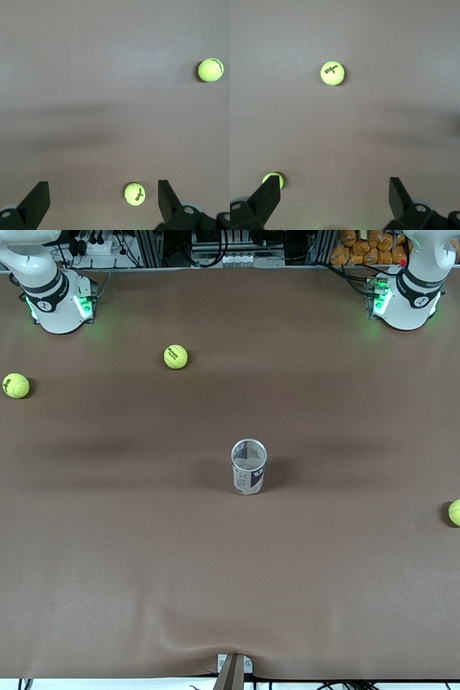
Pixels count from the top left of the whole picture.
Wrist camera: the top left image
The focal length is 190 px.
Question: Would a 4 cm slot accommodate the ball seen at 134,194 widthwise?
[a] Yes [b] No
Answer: [b]

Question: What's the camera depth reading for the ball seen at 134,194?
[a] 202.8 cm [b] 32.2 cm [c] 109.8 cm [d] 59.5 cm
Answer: [d]

